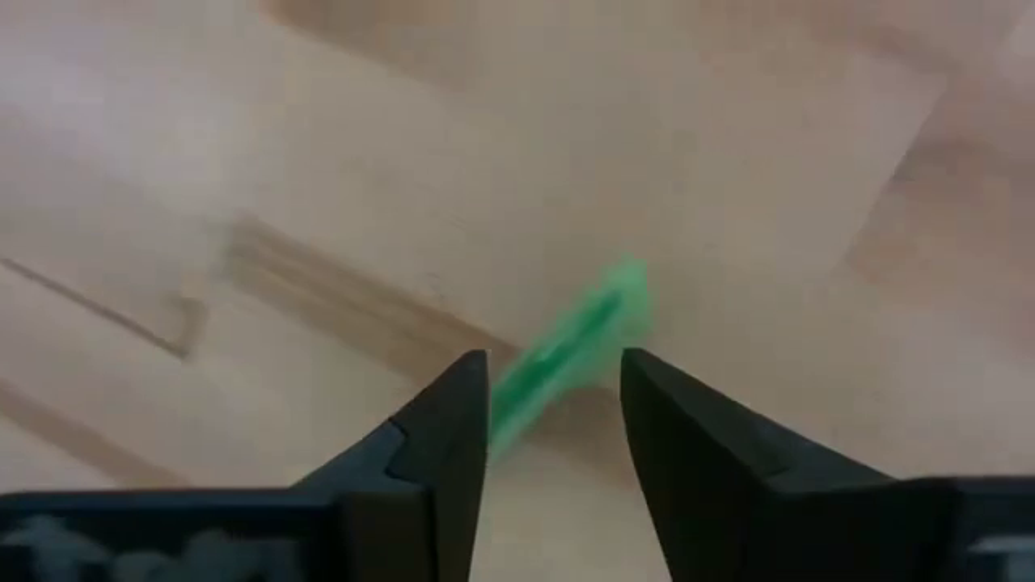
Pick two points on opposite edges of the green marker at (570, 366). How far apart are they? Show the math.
Physical span ≈ 1.4 cm
Edges: (543, 337), (587, 384)
Apparent span = √((587 − 543)² + (384 − 337)²) = 64 px
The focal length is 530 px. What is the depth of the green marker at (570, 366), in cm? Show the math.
Depth = focal length × physical span ÷ apparent span = 530 × 1.4 ÷ 64 = 11.6 cm
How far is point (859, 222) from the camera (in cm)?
10.0
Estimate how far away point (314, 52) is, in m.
0.12
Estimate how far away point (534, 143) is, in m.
0.11
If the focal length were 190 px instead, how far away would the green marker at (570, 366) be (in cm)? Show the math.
Depth = focal length × physical span ÷ apparent span = 190 × 1.4 ÷ 64 = 4.2 cm
